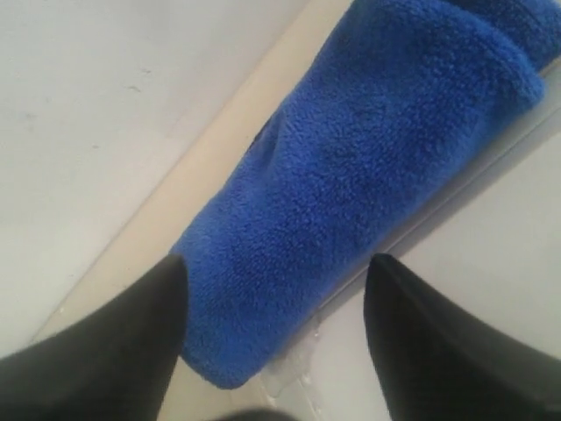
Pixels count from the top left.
<question>Compute the distance between the fingertips and the blue cloth at (414, 82). (in mm) Digits only.</question>
<answer>70</answer>
